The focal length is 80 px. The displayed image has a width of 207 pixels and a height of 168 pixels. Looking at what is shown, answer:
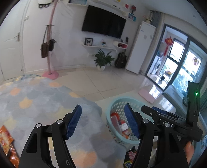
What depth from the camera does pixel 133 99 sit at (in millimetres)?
414

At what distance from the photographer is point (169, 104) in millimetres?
901

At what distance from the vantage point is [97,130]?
0.175 meters

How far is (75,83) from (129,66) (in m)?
1.688

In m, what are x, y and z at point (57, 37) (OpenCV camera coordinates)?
(-0.871, -0.933, 1.124)

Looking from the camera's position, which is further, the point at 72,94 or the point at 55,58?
the point at 55,58

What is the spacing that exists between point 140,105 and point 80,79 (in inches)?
51.93

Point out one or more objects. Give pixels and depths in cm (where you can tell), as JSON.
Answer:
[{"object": "snack packet", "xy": [130, 157]}, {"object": "patterned blanket", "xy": [39, 101], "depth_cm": 17.8}, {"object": "basket", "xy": [116, 102], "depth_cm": 38.5}]

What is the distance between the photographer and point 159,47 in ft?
8.499

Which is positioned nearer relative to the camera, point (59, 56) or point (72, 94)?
point (72, 94)

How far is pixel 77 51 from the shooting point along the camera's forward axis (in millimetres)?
1555

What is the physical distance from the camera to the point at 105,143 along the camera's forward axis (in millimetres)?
153

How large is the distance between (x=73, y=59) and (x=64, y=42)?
1.508ft

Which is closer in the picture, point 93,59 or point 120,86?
point 120,86

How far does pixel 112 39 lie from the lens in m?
1.757

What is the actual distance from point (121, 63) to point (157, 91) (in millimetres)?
1465

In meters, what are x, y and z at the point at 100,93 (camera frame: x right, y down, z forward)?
(-0.057, 0.129, 1.358)

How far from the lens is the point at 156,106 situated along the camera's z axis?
808mm
